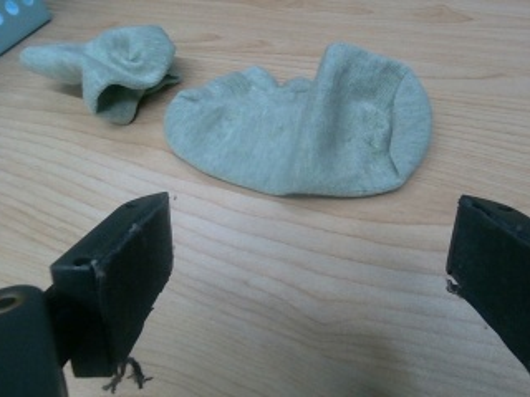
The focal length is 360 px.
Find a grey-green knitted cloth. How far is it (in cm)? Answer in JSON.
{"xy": [327, 136], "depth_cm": 16.3}
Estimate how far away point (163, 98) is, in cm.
21.8
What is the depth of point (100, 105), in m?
0.190
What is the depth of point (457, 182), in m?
0.165
